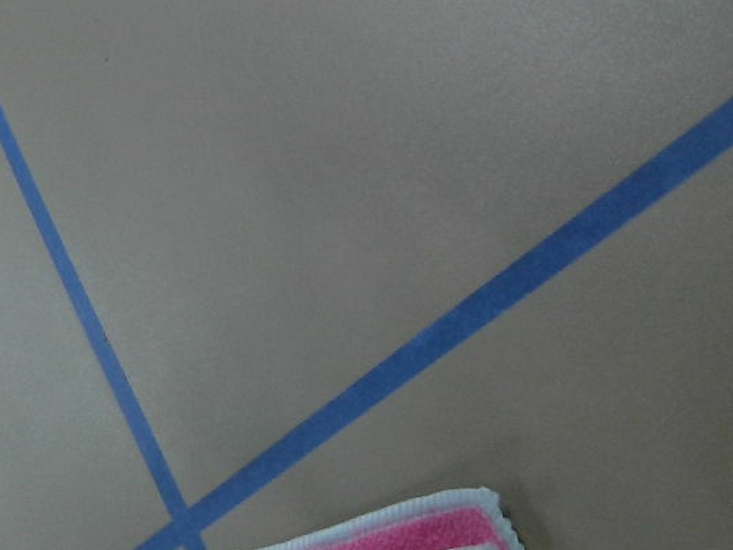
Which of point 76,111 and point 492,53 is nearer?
point 492,53

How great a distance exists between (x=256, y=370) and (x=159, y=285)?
60mm

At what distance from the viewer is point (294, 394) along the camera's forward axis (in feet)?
0.727

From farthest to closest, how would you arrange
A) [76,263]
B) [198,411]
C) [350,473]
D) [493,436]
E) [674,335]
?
[76,263] > [198,411] > [350,473] > [493,436] > [674,335]

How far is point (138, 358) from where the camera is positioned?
10.24 inches

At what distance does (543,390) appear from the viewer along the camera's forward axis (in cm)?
18.1

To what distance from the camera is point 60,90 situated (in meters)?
0.290

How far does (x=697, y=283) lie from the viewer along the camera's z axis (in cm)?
16.3

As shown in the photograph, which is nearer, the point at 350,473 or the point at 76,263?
the point at 350,473

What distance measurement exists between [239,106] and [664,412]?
0.583ft

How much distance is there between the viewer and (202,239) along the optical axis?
9.63 inches

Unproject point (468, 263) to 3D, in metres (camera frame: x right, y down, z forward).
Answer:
(0.031, -0.004, 0.193)

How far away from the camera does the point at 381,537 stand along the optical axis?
0.200 metres

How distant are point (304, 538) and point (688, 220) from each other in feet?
0.513

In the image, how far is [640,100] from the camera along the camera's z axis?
17.0 cm

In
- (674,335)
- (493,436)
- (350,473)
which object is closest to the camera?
(674,335)

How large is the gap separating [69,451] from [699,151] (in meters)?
0.272

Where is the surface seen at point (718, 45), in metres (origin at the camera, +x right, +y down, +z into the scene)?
(0.091, -0.060, 0.161)

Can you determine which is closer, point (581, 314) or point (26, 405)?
point (581, 314)

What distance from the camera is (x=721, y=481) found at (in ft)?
0.523

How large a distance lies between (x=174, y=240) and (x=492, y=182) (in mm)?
133

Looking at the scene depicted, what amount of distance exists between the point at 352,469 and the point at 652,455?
0.092 m

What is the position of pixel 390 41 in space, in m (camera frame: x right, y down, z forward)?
(0.008, -0.078, 0.207)
